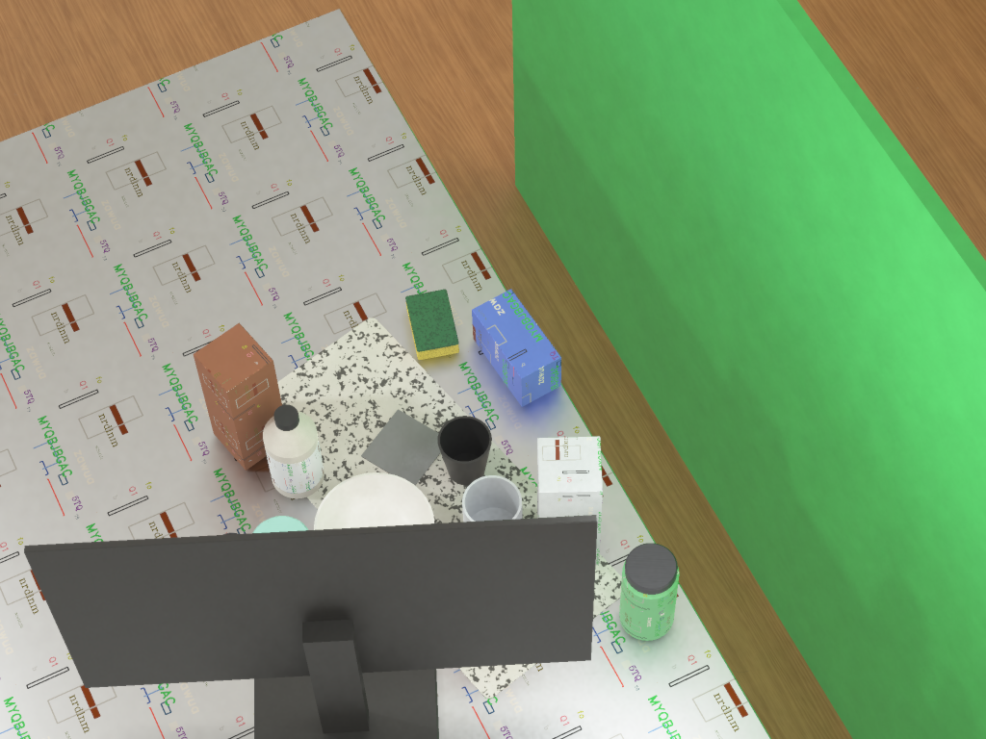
Where along the depth axis is the tile at (403, 447), counting from the camera? Tell me briefly.
Close to 2.92 meters.
Where along the depth axis is the sponge at (432, 324), counting from the camera? Tell me briefly.
Close to 2.98 meters.
Where along the depth axis is the bottle at (293, 452), counting from the camera? Tell me briefly.
Close to 2.79 meters.
